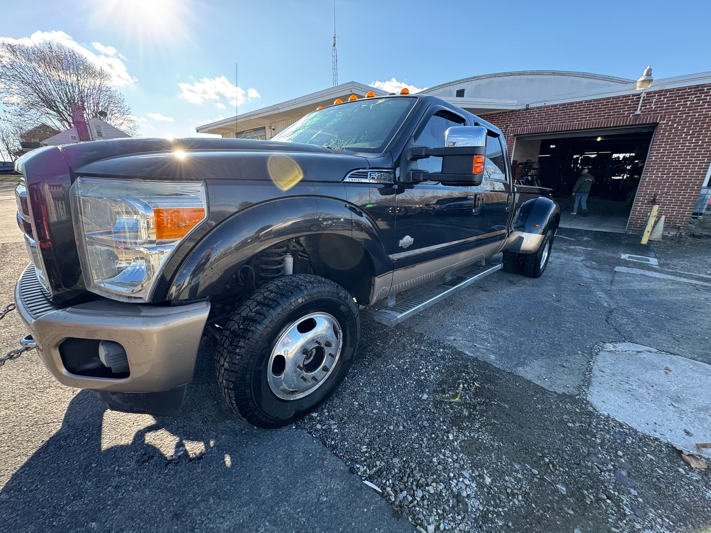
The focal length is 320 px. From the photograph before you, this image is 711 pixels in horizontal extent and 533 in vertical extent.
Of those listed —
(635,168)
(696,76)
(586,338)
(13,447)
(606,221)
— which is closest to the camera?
(13,447)

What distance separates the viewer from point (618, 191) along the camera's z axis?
2050 cm

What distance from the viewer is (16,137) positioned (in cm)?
3291

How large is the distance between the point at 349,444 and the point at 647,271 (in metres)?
6.42

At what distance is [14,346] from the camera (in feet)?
8.28

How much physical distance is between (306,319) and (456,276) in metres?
2.47

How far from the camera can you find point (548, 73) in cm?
1662

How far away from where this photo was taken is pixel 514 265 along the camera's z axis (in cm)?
493

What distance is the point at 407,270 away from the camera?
2375mm

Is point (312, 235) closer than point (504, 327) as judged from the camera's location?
Yes

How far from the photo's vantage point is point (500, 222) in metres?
3.67

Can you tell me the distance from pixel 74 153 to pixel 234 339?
1.01 metres

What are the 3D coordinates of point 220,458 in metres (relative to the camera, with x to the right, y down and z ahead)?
(-0.70, 0.99, 1.64)

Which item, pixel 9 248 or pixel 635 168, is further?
pixel 635 168

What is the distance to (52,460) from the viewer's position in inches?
62.3

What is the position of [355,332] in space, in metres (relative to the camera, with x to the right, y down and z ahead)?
(0.00, 0.42, 2.04)

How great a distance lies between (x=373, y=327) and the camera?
3.12m

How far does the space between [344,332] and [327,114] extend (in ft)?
6.80

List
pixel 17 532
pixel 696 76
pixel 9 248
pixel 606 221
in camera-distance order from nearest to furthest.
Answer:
pixel 17 532, pixel 9 248, pixel 696 76, pixel 606 221

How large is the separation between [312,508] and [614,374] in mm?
2478

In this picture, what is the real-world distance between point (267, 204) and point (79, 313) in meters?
0.87

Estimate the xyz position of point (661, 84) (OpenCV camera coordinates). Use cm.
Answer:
(766, -457, 794)

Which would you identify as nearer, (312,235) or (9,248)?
(312,235)
